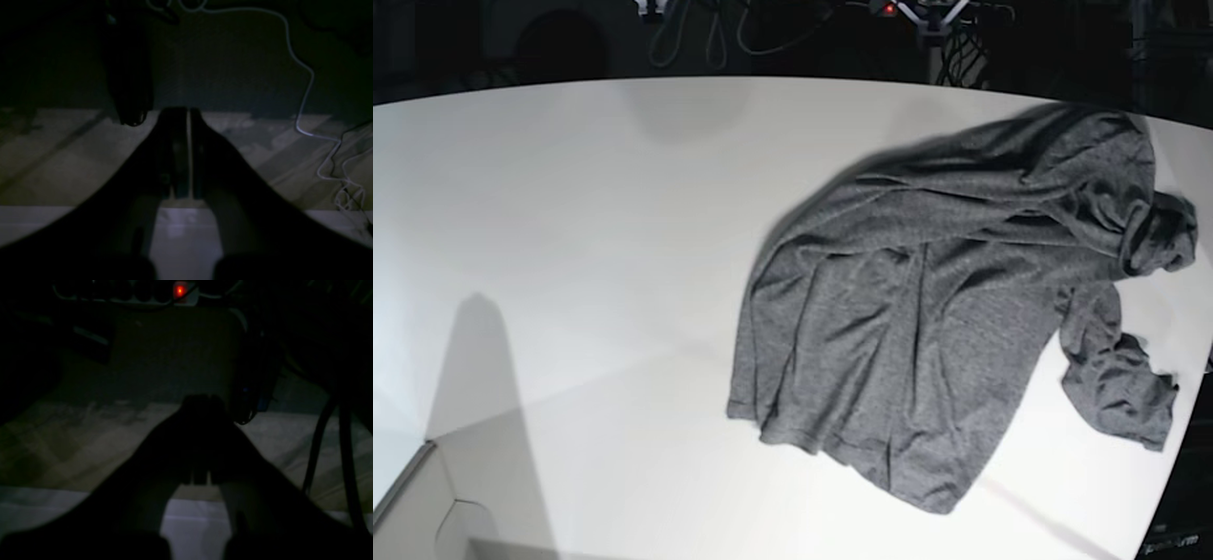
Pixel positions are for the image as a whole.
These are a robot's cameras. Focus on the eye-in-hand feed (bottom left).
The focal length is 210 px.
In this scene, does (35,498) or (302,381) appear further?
(35,498)

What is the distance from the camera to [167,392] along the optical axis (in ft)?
2.160

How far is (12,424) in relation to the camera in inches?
32.65

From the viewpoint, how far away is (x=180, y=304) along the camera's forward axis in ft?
1.421

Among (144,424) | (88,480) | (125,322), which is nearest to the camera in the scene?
(125,322)

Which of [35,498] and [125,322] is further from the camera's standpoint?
[35,498]

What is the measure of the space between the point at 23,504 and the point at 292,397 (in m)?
1.265

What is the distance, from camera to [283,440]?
0.771 metres

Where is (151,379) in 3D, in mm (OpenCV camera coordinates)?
(-103, -121, 637)

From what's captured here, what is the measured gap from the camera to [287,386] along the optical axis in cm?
63.7

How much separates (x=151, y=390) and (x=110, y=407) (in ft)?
0.549

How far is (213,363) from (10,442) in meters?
0.898

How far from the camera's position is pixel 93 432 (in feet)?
2.641

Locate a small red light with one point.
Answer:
[179, 290]

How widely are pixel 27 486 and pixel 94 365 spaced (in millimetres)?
874

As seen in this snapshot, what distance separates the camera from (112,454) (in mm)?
875

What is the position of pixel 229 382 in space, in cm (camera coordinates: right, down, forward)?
(12.6, -10.8, 61.2)

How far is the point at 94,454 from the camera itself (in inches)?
34.80
